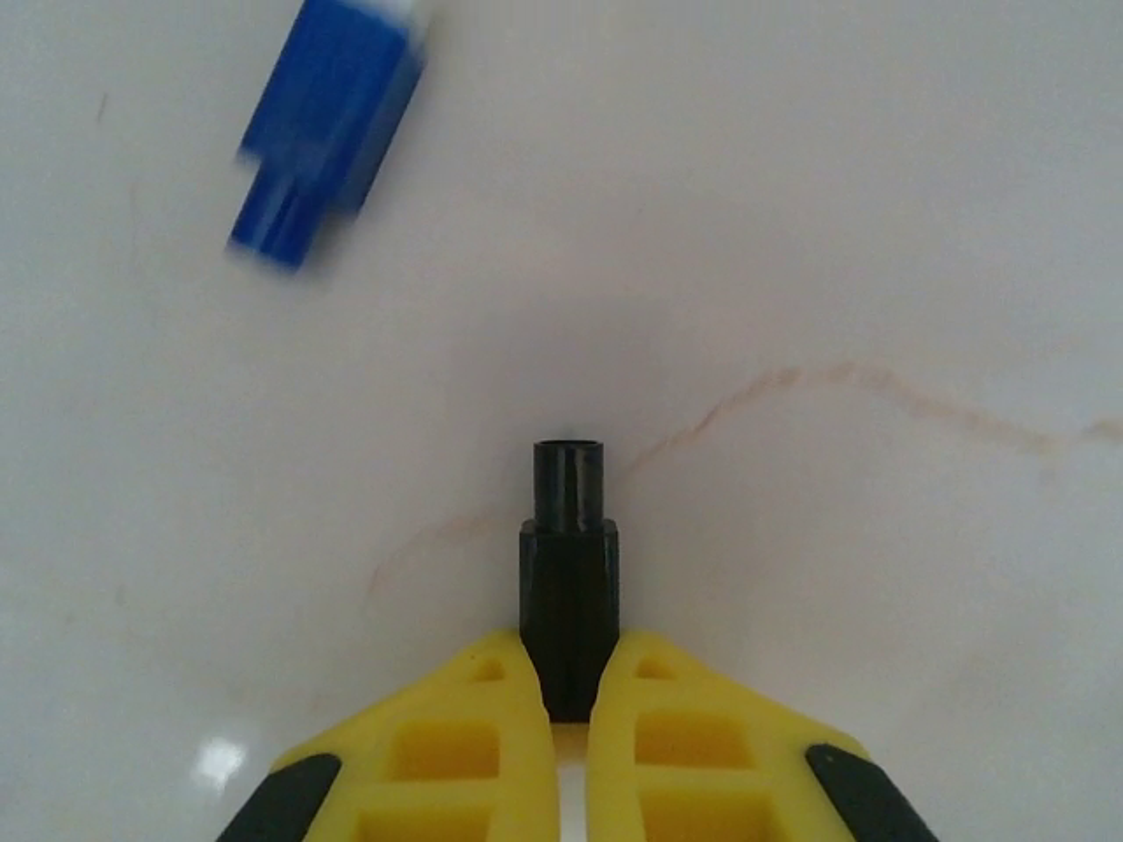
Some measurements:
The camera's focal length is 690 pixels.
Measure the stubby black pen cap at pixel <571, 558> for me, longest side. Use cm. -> Roughly 3.3cm.
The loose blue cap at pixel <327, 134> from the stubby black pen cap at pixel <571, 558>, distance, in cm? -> Roughly 5.9cm.
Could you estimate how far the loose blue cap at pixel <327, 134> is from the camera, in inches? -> Roughly 3.2in.
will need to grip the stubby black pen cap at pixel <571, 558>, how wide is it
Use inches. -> Roughly 0.5in.
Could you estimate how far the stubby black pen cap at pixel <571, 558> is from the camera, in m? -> Roughly 0.088m.
